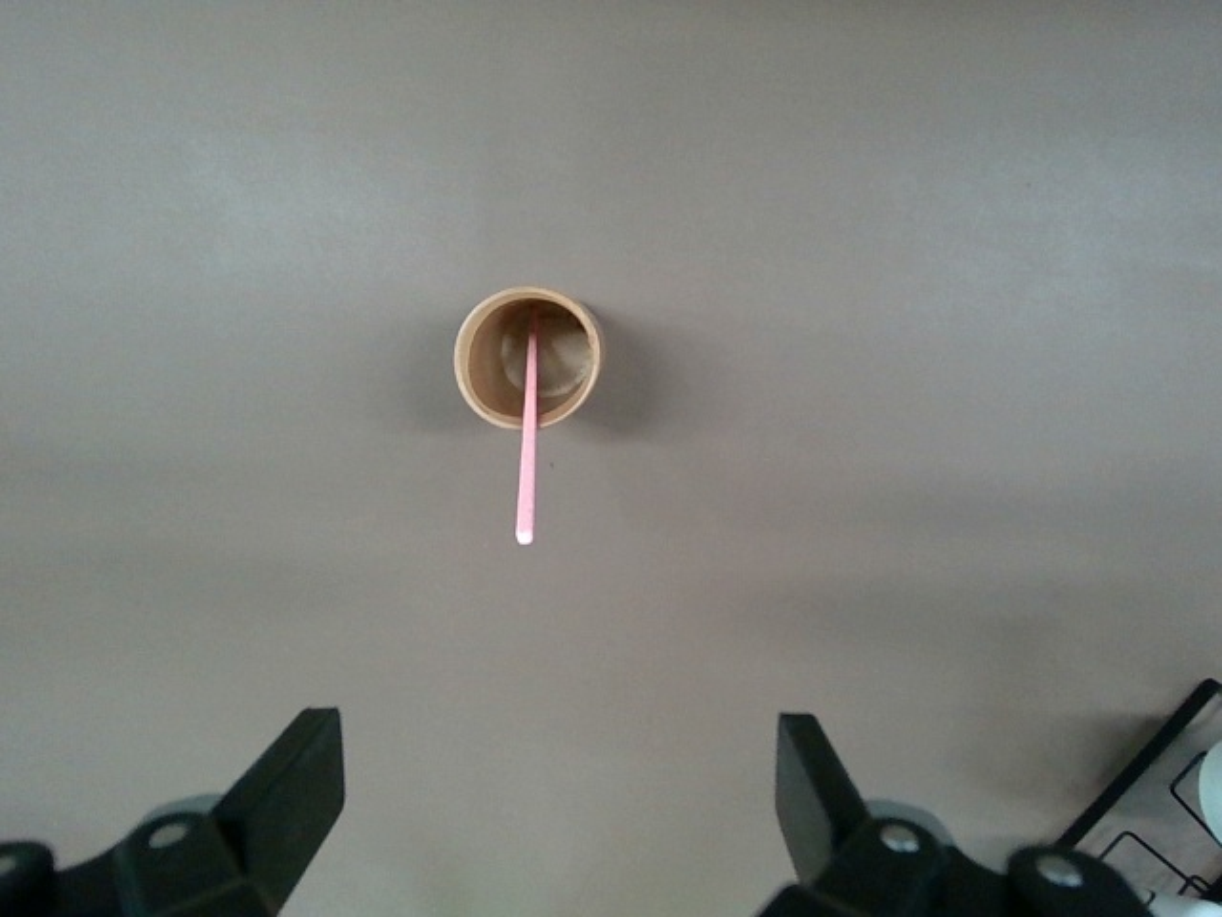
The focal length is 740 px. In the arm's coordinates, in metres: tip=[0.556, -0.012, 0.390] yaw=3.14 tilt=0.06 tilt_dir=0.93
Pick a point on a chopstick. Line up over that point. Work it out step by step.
Chopstick: at (526, 459)
Where the gripper would land: (614, 455)
Gap right in the image ≈ -0.040 m
Gap up in the image ≈ 0.026 m
Image right, in the arm's axes = (cos(yaw), sin(yaw)) = (cos(3.14), sin(3.14)) = (-1.000, 0.002)
Image up, in the arm's axes = (-sin(yaw), cos(yaw)) = (-0.002, -1.000)
Move = gap right · image right + gap up · image up = -0.040 · (-1.000, 0.002) + 0.026 · (-0.002, -1.000) = (0.040, -0.026) m
Target = tip + move = (0.556, -0.012) + (0.040, -0.026) = (0.596, -0.038) m
Length of the move = √(0.040² + (-0.026)²) = 0.048 m
Lined up before the move (within 0.02 m)? 0.048 ≥ 0.02, so no
